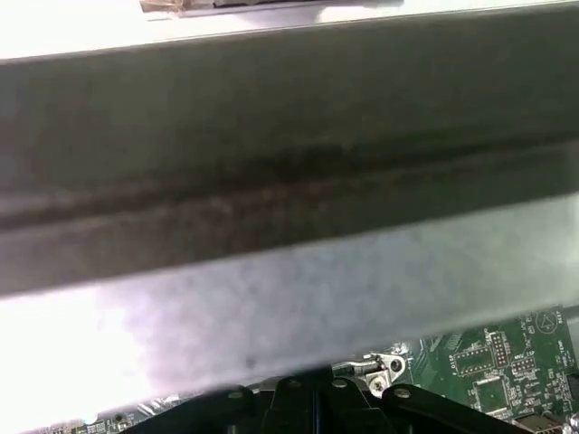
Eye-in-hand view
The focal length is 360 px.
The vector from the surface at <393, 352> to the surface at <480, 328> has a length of 0.048 meters.
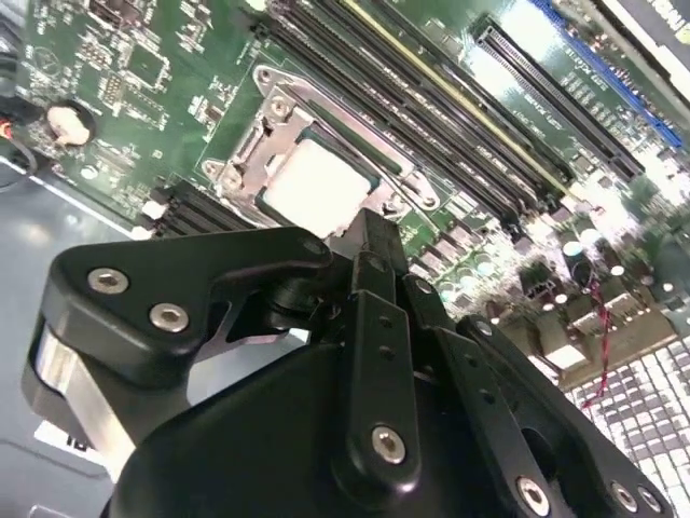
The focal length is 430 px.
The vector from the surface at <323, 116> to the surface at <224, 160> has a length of 0.058 meters.
